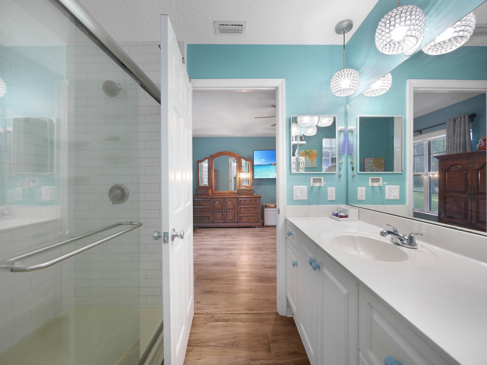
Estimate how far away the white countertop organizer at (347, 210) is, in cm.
167.0
